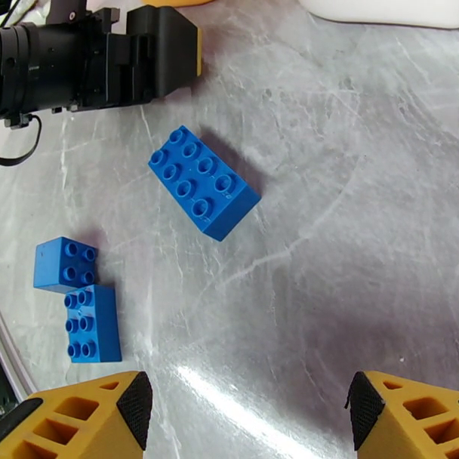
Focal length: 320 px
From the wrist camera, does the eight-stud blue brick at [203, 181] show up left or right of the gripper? Left
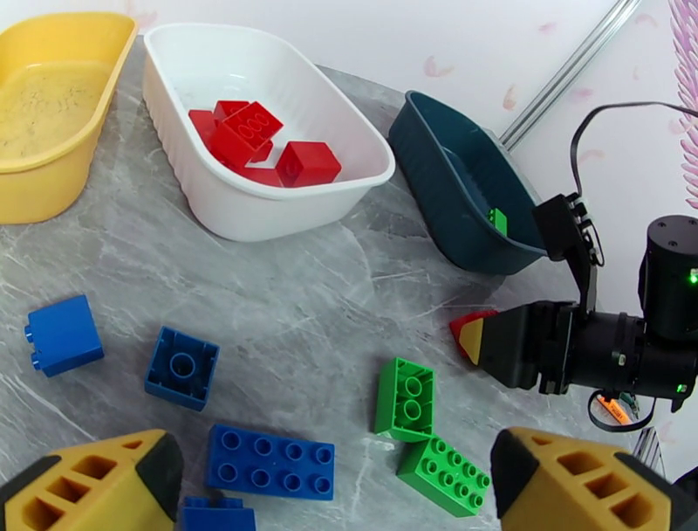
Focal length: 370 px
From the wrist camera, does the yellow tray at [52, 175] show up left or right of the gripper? Left
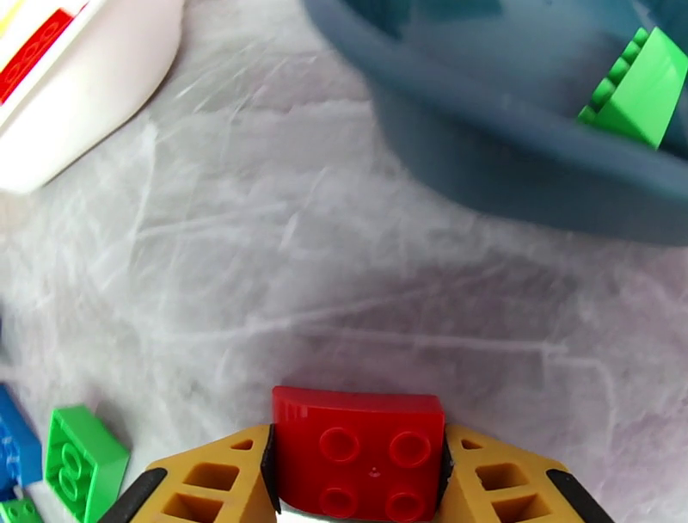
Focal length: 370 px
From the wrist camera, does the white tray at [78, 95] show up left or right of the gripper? Left
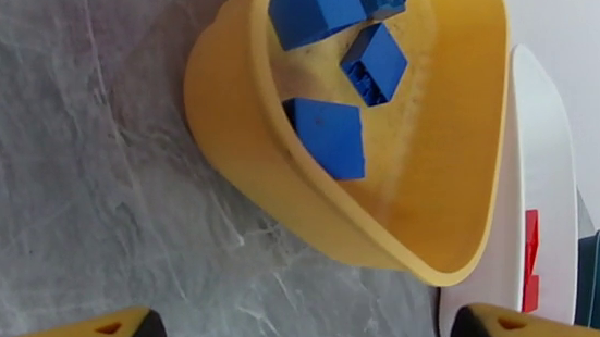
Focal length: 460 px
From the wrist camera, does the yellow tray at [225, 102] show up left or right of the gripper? Left
